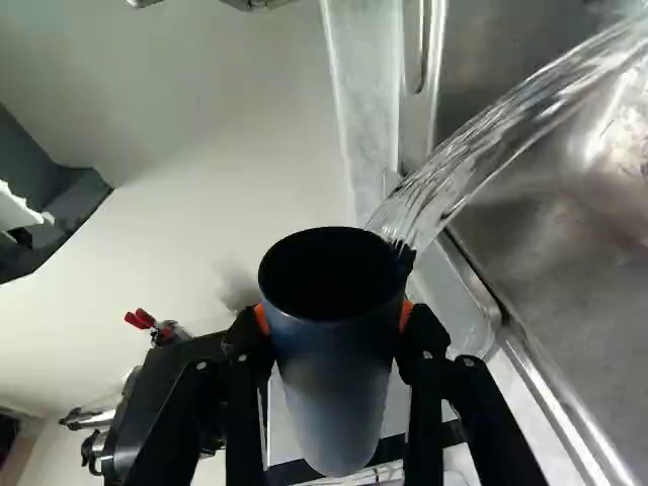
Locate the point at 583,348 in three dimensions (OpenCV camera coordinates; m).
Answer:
(0.217, 0.084, 0.204)

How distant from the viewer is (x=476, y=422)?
100 millimetres

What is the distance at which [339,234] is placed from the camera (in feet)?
0.487

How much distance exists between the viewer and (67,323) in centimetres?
66.4

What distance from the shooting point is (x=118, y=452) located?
0.424m

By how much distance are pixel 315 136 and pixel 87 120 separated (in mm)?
356

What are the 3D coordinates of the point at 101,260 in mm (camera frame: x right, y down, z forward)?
(-530, 20, 547)

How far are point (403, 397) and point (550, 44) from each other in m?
0.485

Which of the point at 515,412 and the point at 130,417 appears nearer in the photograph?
the point at 515,412

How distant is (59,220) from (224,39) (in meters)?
0.337

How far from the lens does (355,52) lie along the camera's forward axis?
34.0 cm

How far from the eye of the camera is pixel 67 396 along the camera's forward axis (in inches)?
38.45

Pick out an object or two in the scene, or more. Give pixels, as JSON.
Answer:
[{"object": "dark blue cup", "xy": [333, 380]}]

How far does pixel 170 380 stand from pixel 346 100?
0.633m

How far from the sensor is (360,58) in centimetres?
34.5

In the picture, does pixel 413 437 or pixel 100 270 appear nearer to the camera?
pixel 413 437

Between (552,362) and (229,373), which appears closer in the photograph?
(229,373)

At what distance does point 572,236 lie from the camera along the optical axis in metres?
0.269
